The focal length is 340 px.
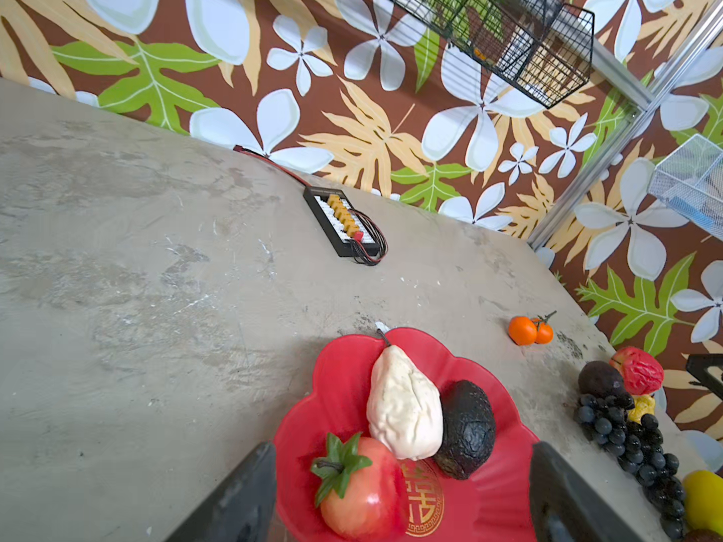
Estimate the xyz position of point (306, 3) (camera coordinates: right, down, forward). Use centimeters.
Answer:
(-7.5, -35.6, 49.6)

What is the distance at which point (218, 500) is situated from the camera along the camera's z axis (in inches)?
2.96

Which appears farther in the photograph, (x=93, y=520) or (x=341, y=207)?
(x=341, y=207)

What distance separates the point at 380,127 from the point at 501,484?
0.56 m

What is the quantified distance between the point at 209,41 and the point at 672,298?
0.92 meters

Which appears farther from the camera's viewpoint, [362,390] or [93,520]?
[362,390]

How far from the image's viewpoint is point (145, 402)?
0.864ft

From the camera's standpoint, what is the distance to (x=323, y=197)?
54.9 centimetres

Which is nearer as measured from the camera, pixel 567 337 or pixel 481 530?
pixel 481 530

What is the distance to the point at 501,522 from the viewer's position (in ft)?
0.92

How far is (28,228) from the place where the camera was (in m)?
0.33

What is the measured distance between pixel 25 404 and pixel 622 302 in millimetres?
924

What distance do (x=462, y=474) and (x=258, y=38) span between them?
0.58 m

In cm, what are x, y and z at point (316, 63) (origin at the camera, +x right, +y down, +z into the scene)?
(-6.7, -30.5, 54.6)

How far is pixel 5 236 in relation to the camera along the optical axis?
31.6cm

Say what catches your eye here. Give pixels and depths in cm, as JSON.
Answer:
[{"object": "strawberry", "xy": [359, 488], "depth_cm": 22.1}]

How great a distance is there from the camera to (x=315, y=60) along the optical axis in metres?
0.54

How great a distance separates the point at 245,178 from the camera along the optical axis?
1.711 feet
